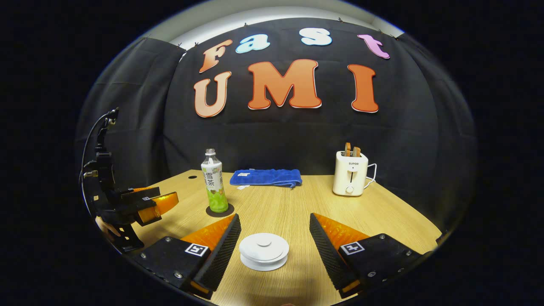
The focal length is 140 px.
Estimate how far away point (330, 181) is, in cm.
58.4
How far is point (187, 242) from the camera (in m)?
0.067
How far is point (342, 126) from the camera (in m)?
0.576
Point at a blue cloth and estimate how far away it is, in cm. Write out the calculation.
Pixel: (276, 177)
Opposite edges: (230, 178), (301, 178)
Size in pixels = 301 − 230 = 71 px
True size ≈ 32.2 cm
Distance from the camera = focal length × true size / size in pixels = 140 × 32.2 / 71 = 63.5 cm
